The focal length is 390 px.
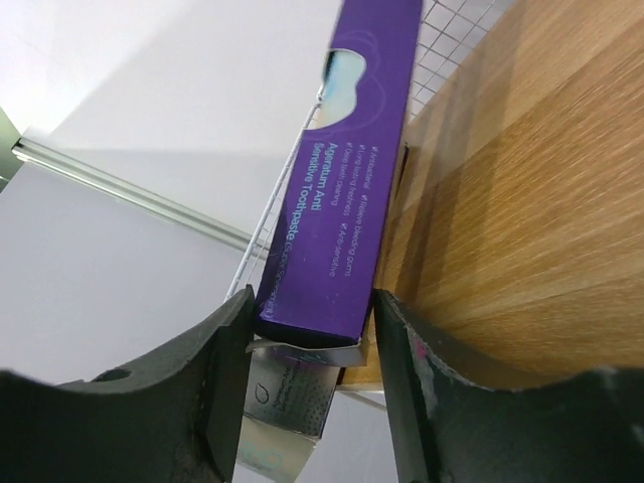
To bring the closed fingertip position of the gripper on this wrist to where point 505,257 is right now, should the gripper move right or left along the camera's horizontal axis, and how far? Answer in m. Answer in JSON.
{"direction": "right", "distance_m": 0.056}

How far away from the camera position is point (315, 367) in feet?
0.628

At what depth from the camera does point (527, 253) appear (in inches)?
4.16

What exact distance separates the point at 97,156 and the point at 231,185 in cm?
25.2

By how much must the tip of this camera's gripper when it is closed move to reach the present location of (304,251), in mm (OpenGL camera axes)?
(-4, 18, 11)

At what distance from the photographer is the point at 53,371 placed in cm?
63.6

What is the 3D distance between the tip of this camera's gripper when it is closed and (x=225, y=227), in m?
0.637

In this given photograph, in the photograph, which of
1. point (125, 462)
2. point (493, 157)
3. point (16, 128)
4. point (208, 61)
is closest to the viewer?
point (125, 462)

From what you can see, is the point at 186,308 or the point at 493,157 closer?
the point at 493,157

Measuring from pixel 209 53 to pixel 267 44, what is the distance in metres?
0.071

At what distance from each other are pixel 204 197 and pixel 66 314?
1.005 feet

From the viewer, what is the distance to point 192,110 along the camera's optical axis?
47.7 centimetres

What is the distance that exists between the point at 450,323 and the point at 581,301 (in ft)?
0.158

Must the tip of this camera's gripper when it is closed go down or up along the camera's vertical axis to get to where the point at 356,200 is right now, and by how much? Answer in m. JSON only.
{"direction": "up", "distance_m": 0.036}

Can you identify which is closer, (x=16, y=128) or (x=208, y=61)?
(x=208, y=61)

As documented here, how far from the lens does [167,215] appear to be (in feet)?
2.418

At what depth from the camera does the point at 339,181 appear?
5.85 inches

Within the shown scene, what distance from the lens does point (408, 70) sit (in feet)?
0.546

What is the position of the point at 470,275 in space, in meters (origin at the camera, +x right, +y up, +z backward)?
(0.049, -0.011, -0.128)

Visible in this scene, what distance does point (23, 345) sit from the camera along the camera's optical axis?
2.079 feet

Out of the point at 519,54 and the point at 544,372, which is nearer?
the point at 544,372

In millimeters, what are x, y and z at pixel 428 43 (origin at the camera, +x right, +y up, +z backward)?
(67, 123, -241)

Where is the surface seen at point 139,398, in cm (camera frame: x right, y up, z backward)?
(-2.4, -2.1, -5.2)

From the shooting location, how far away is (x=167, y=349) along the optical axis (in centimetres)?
8.8

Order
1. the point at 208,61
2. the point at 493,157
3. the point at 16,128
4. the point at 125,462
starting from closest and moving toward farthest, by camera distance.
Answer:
the point at 125,462 → the point at 493,157 → the point at 208,61 → the point at 16,128

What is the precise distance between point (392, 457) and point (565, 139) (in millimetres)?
786
